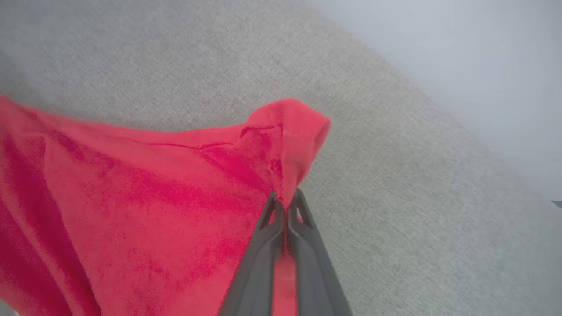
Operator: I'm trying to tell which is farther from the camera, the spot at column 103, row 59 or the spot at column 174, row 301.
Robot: The spot at column 103, row 59 is further away.
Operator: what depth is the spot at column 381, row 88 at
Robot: 0.201 meters from the camera.
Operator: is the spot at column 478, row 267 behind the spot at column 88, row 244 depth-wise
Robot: yes
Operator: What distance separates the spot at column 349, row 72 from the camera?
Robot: About 0.201 meters.
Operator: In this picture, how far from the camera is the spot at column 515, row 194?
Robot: Looks like 0.196 meters.
